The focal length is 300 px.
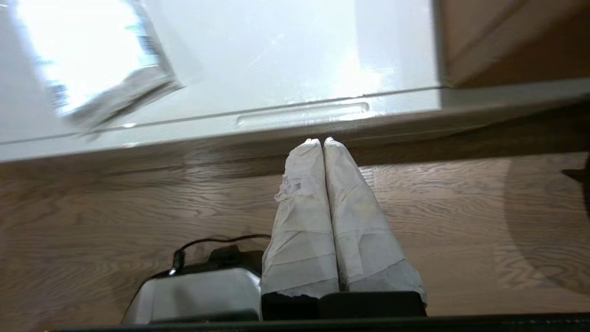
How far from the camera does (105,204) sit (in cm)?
93.0

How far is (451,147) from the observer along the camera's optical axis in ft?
2.61

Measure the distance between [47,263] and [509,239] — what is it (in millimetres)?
1391

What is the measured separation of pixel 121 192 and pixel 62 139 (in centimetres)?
71.3

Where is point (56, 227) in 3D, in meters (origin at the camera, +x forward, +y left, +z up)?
(0.955, 0.784, -0.194)

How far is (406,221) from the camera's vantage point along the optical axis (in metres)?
0.81

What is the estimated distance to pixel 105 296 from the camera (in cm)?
92.3

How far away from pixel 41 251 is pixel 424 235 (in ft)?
3.92

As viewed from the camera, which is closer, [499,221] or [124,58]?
[124,58]

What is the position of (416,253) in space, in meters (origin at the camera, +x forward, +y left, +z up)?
(0.802, -0.323, -0.233)

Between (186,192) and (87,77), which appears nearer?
(87,77)

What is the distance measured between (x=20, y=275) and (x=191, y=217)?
63.5 centimetres

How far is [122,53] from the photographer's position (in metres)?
0.27

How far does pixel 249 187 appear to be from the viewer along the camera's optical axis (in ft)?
2.85

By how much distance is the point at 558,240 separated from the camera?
2.549ft

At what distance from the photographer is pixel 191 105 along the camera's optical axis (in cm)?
27.1

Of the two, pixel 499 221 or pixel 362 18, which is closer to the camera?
pixel 362 18
